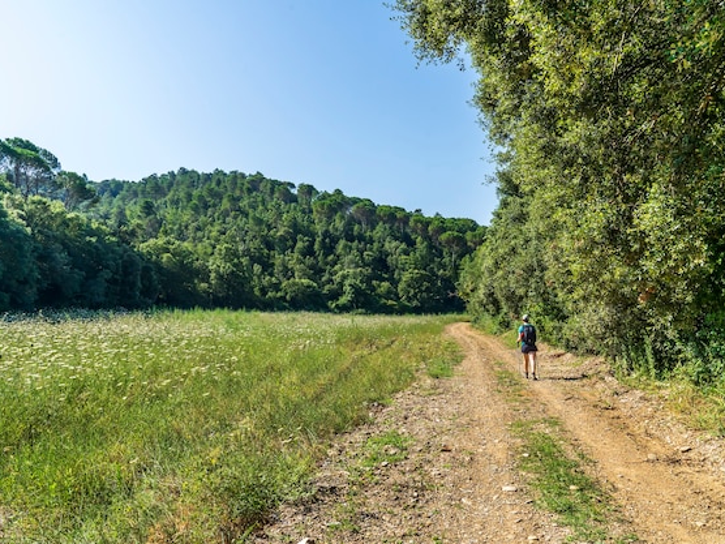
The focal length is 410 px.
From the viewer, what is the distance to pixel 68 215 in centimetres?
5285

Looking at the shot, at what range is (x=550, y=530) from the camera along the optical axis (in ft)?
16.3

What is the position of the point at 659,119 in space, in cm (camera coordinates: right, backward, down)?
(552, -756, -284)

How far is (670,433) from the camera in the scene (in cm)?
844

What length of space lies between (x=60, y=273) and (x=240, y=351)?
41986 mm

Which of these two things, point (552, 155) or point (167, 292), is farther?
point (167, 292)

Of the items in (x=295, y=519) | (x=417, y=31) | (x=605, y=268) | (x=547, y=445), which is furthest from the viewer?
(x=417, y=31)

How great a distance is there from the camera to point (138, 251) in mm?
69188

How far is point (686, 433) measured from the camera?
321 inches

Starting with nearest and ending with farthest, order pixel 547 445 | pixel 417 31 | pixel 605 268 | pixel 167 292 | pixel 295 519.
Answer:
pixel 295 519 → pixel 547 445 → pixel 605 268 → pixel 417 31 → pixel 167 292

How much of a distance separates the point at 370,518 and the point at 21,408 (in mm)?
6969

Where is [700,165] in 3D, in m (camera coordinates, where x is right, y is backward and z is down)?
(5.80, -6.94, -1.83)

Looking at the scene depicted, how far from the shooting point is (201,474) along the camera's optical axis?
546 centimetres

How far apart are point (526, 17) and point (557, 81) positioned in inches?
53.9

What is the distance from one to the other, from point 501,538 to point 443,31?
13.4 meters

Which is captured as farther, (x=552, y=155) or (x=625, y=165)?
(x=552, y=155)

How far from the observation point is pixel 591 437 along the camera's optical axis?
845 centimetres

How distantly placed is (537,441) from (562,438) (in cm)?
60

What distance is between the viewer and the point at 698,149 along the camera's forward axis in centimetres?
685

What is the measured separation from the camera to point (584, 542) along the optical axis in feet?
15.4

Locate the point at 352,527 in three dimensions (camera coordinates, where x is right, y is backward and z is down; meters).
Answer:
(-0.12, -5.11, 3.18)

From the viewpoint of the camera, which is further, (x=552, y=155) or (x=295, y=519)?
(x=552, y=155)

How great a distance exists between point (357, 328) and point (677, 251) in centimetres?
2062
